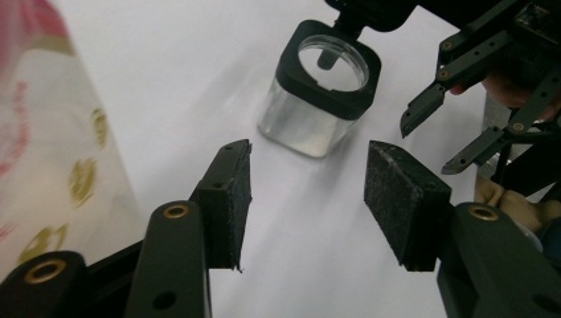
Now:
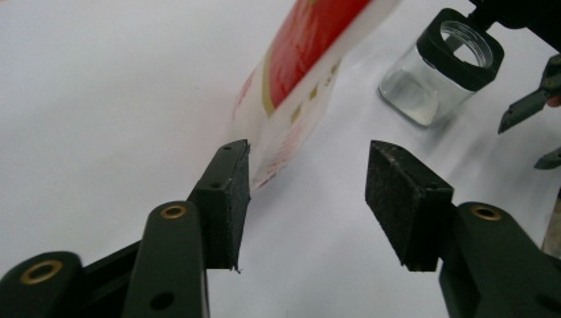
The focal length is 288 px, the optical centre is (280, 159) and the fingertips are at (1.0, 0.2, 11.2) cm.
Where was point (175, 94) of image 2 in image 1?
out of view
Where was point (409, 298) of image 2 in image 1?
out of view
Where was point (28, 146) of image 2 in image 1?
out of view
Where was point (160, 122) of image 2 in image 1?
out of view
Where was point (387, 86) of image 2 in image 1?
[266, 122]
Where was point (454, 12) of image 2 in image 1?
[316, 23]
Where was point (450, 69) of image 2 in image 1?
[322, 101]
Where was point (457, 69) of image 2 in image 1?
[328, 100]
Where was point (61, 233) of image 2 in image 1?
out of view
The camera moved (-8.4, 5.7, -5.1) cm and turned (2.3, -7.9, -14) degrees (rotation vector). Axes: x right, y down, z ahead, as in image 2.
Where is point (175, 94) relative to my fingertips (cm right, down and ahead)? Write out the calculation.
Match in image 1: out of view, so can't triangulate
Estimated depth ~ 24.9 cm
Right of the camera = (x - centre x) * depth / focal length = (175 - 280) * 24.9 / 288 = -9.1 cm
Down from the camera = (y - centre y) * depth / focal length = (94 - 159) * 24.9 / 288 = -5.6 cm
Offset = (right, down, depth) - fingertips = (-9.1, -5.6, 24.9) - (1.0, 0.2, 11.2) = (-10.1, -5.8, 13.7) cm
Between the fingers? no
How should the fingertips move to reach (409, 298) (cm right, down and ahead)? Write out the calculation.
Match in image 1: out of view, so can't triangulate
Estimated depth ~ 23.3 cm
Right of the camera ~ 10.5 cm
Down from the camera ~ 11.4 cm
Offset = (right, down, depth) - fingertips = (10.5, 11.4, 23.3) - (1.0, 0.2, 11.2) = (9.5, 11.2, 12.1) cm
Between the fingers? no
